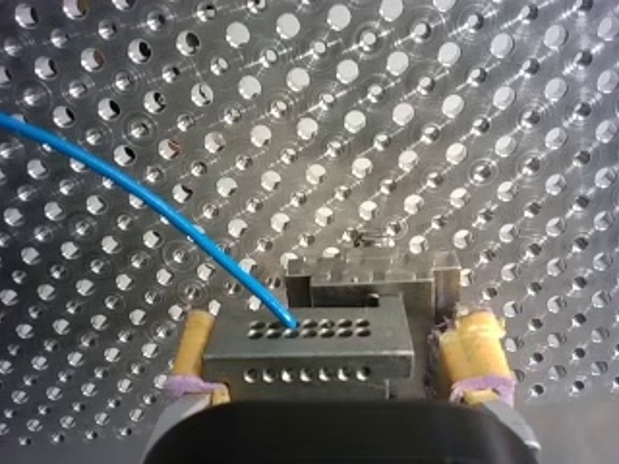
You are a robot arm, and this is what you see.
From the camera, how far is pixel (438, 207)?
approximately 27.7 cm
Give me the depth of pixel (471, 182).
approximately 27.1 cm
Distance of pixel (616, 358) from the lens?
approximately 30.6 cm
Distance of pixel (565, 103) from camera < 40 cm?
yes
